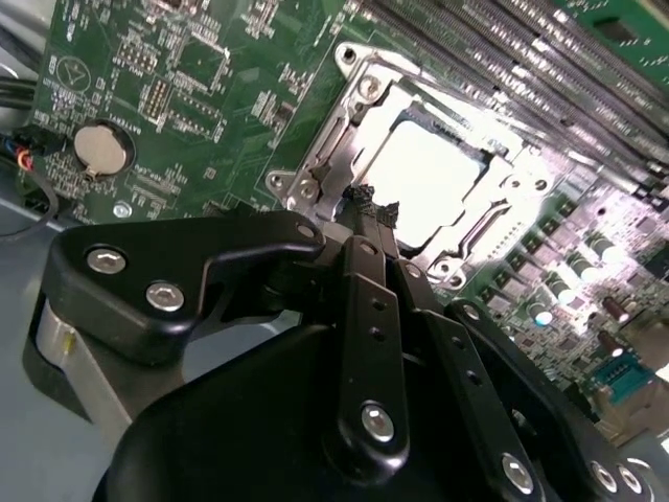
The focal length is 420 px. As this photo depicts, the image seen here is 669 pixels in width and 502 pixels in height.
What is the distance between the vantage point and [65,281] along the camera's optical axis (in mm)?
67

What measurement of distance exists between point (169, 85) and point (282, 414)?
136 mm

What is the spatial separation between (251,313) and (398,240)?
0.288ft

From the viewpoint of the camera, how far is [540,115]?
0.156 m

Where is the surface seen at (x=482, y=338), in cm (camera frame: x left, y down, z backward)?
(-3.9, 2.3, -10.7)

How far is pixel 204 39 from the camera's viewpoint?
147mm

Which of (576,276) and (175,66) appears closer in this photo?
(175,66)

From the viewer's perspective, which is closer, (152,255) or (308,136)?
(152,255)

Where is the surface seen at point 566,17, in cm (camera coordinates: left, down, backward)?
(-7.8, -7.8, -13.8)

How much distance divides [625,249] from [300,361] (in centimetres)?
17.7

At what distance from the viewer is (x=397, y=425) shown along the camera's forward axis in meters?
0.064

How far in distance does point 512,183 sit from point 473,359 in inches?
3.98

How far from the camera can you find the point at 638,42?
0.129 meters

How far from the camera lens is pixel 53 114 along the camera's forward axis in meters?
0.161

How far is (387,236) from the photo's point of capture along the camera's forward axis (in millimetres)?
139

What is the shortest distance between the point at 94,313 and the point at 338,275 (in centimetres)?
5.7

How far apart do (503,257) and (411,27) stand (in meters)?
0.105

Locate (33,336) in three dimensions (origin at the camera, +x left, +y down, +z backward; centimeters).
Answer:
(5.7, 1.7, -7.8)

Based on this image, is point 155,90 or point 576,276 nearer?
point 155,90

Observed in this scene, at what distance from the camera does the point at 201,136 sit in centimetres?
16.4

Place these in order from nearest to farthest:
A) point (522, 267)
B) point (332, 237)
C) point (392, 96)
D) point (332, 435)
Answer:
point (332, 435), point (332, 237), point (392, 96), point (522, 267)

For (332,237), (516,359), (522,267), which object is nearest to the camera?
(516,359)

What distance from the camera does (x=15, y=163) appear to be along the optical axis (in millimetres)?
183
